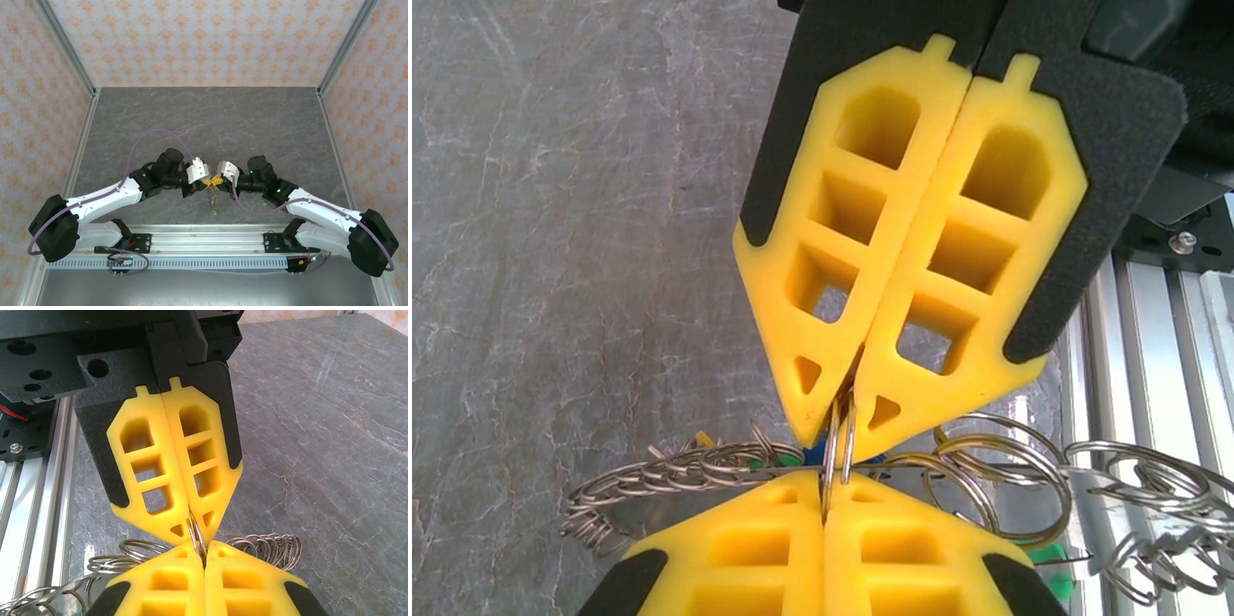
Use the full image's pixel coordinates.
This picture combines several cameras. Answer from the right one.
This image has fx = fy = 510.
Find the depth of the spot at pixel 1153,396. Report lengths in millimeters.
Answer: Estimated at 254 millimeters.
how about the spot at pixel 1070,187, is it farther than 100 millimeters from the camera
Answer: no
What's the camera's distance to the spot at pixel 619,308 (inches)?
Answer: Its depth is about 10.7 inches.
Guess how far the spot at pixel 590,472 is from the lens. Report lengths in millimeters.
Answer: About 227 millimeters.
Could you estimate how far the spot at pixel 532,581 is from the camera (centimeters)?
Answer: Somewhere near 20.4 centimeters.
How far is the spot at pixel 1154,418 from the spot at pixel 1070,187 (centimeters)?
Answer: Approximately 23.9 centimeters.
